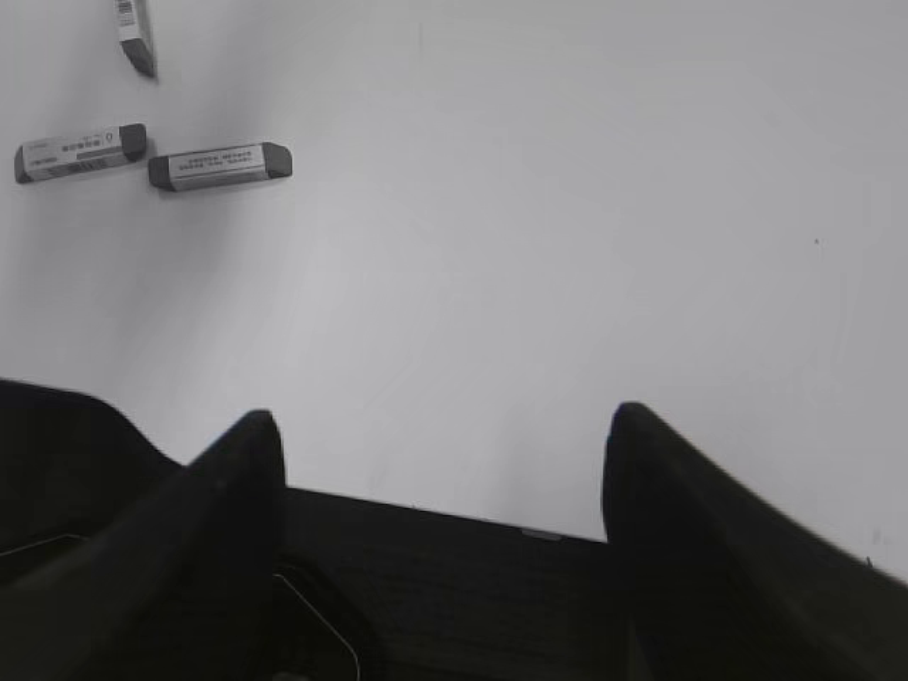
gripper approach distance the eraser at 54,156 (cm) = 23.6
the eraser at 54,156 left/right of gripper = left
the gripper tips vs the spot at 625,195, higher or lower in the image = lower
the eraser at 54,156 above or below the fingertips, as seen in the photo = above
